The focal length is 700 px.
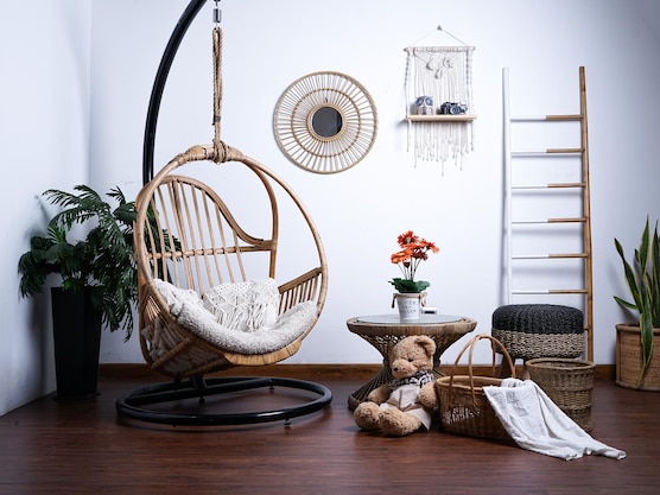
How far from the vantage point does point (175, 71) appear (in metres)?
4.43

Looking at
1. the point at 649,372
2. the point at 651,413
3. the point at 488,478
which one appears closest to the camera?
the point at 488,478

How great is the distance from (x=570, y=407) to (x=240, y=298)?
1608mm

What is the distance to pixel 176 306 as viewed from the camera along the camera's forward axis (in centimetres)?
285

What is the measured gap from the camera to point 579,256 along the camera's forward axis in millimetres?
4202

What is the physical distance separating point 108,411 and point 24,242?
948 mm

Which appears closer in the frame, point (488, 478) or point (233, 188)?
point (488, 478)

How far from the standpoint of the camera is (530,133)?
4379 millimetres

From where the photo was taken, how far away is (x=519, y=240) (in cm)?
435

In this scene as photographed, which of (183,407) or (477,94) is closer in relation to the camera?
(183,407)

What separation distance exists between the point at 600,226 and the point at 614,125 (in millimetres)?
637

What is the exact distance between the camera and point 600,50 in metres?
4.37

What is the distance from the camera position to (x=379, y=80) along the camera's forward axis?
4.41 meters

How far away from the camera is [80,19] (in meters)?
4.26

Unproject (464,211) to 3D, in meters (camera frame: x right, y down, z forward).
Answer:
(0.84, -0.22, 4.37)

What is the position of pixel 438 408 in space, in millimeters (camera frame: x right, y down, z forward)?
(467, 694, 3008)

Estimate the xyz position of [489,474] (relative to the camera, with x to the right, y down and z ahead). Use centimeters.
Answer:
(52, 74, 230)

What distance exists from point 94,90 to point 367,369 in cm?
245

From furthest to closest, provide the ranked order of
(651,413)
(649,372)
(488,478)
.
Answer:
(649,372) → (651,413) → (488,478)

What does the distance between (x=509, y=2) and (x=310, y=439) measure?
3.06 meters

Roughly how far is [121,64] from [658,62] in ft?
11.0

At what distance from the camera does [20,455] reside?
2.55 metres

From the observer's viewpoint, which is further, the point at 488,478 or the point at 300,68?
the point at 300,68
